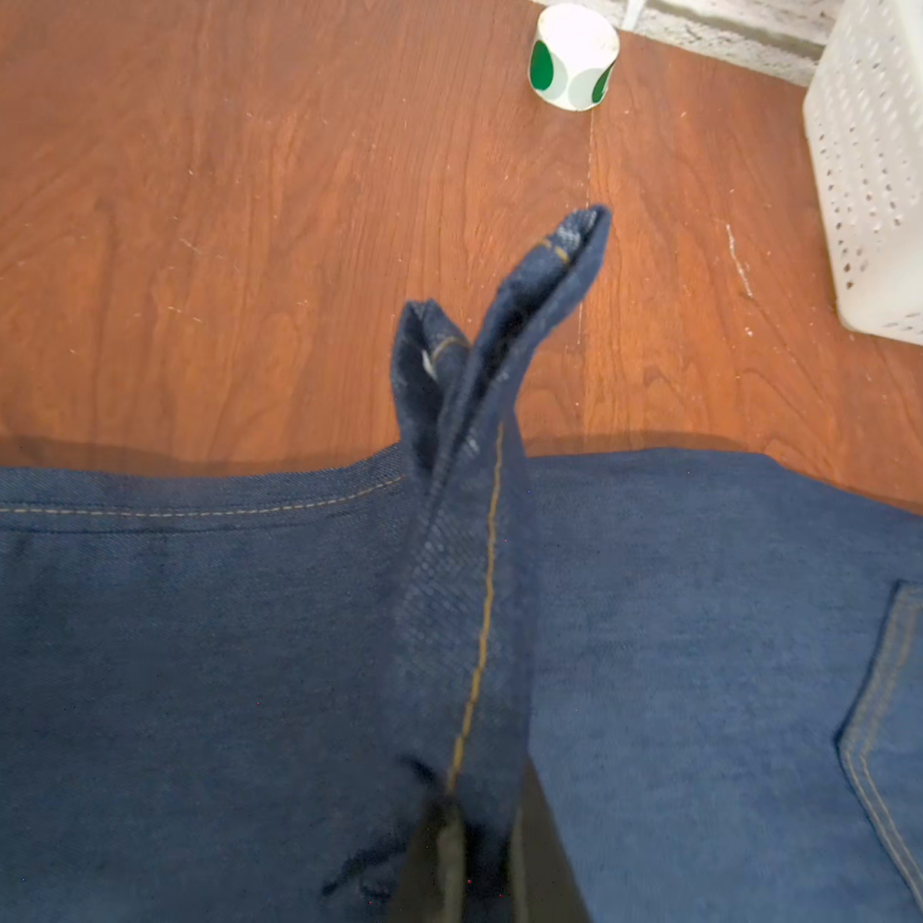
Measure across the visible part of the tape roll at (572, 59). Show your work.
Actual size ~ 5.1 cm
Edge pixels: (534, 45), (611, 69)
Size in the image = sqrt((611 - 534)**2 + (69 - 45)**2) = 81 px
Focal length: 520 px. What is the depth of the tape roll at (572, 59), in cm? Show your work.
Depth = focal length * actual size / size in the image = 520 * 5.1 / 81 = 32.7 cm
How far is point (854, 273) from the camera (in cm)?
31.0
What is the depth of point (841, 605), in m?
0.251
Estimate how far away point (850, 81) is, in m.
0.323
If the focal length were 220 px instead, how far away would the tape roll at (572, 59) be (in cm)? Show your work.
Depth = focal length * actual size / size in the image = 220 * 5.1 / 81 = 13.9 cm
